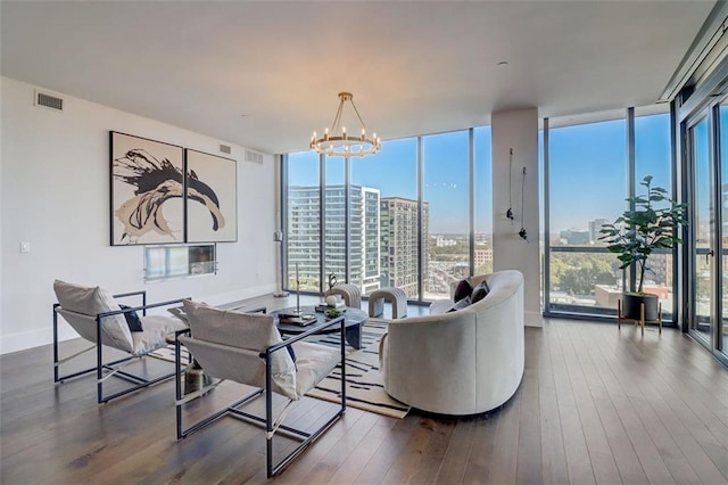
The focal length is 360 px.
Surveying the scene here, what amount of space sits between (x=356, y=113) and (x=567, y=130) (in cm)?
320

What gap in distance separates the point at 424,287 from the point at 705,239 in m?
3.67

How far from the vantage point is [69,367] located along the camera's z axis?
3.45 m

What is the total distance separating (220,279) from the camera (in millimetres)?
6477

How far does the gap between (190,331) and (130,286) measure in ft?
11.7

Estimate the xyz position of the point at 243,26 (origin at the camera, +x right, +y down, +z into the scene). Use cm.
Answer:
(-96, -172, 287)

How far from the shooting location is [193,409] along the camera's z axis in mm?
2646

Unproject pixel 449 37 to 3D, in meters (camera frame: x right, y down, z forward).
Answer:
(0.72, -1.73, 3.02)

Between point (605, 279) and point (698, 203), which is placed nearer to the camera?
point (698, 203)

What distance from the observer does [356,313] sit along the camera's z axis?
13.4 feet

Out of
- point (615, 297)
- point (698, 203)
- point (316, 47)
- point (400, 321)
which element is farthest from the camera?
point (615, 297)

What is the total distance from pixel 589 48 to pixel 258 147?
18.2 ft

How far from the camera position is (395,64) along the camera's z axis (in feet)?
11.5

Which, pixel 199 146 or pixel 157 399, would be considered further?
pixel 199 146

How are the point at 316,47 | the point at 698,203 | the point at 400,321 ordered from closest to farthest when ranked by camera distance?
the point at 400,321 < the point at 316,47 < the point at 698,203

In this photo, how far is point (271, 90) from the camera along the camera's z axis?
4.17 meters

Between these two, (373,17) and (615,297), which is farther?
(615,297)

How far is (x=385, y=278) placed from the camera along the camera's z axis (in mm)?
6695

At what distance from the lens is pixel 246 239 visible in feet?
23.1

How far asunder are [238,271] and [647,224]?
21.2 ft

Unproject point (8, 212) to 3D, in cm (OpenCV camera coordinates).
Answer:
(-381, -32, 386)

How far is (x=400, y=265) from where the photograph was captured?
650 cm

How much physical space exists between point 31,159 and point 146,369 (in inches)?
109
